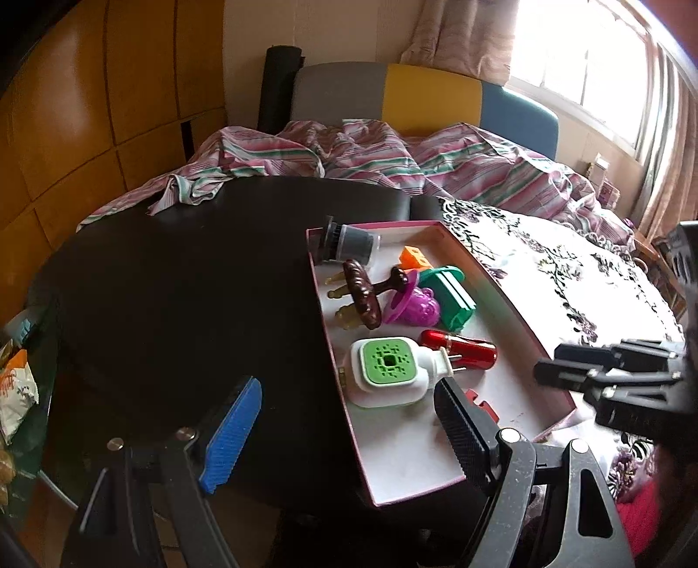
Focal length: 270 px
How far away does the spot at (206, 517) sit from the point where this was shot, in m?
About 0.040 meters.
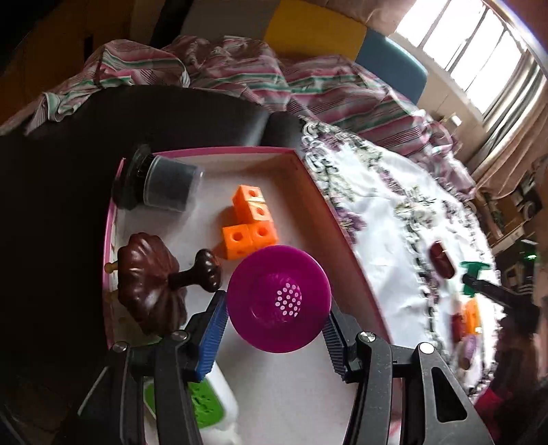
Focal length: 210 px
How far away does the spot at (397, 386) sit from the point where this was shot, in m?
About 0.124 meters.
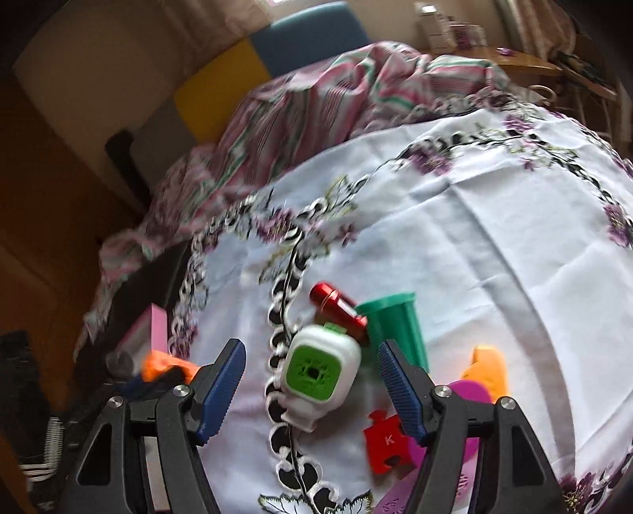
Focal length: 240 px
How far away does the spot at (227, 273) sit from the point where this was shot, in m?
About 0.328 meters.
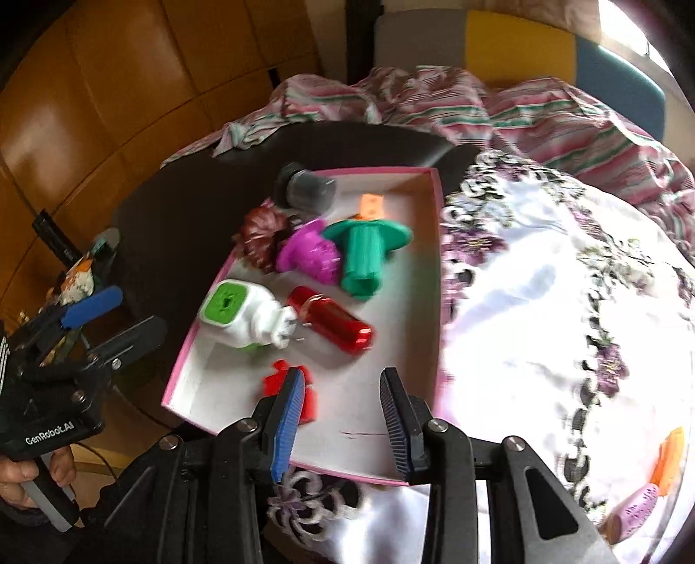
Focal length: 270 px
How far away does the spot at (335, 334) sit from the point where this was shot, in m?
About 0.185 meters.
